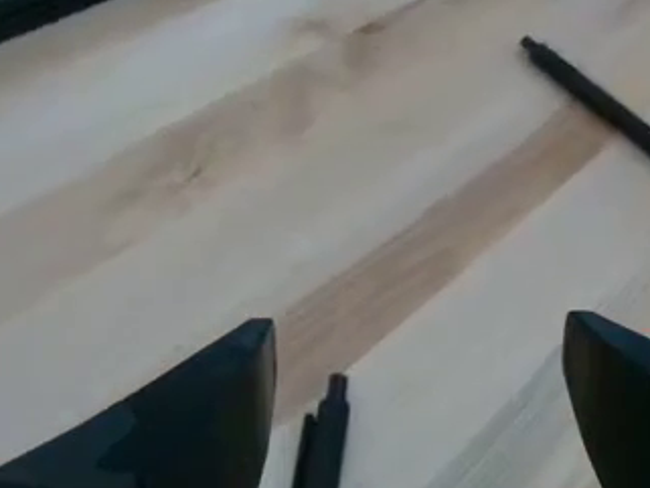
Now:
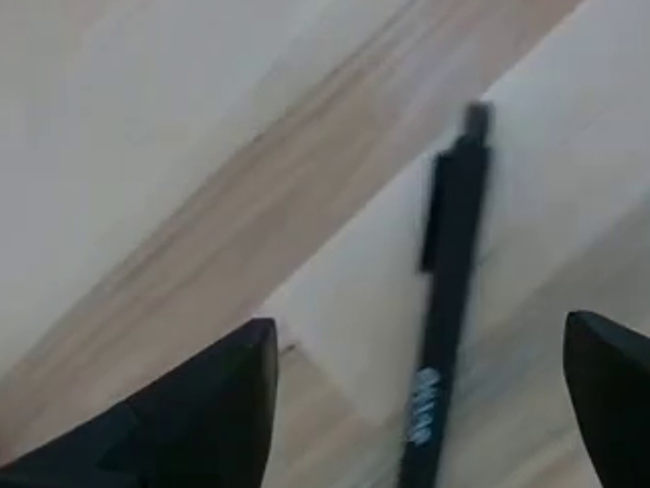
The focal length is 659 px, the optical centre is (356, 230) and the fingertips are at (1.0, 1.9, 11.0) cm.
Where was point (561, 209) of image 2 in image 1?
[399, 461]
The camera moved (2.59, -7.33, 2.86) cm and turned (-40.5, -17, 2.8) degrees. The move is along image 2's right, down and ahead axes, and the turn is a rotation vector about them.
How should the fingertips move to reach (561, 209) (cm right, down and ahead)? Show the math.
Same point in image 1: (399, 461)
Lens distortion: small
With the camera's turn undone = (399, 461) rotated by (40.5, 17, -2.8) degrees = (616, -38)
Shift in y = -38 - 209 = -247 px
Pixels from centre = -38 - 230 = -268 px
Depth = (focal length * move down - pixels from centre * move ahead) / shift = (659 * (-7.33) - (-268) * 2.86) / (-247) = (-4830.47 - (-766.48)) / (-247) = -4063.99 / (-247) = 16.5 cm
Right of the camera = (x - centre x) * depth / focal length = (561 - 356) * 16.5 / 659 = 5.1 cm
Down from the camera = (y - centre y) * depth / focal length = (209 - 230) * 16.5 / 659 = -0.5 cm
From the fingertips = (right, down, depth) - fingertips = (5.1, -0.5, 16.5) - (1.0, 1.9, 11.0) = (4.1, -2.4, 5.5) cm
Between the fingers? no
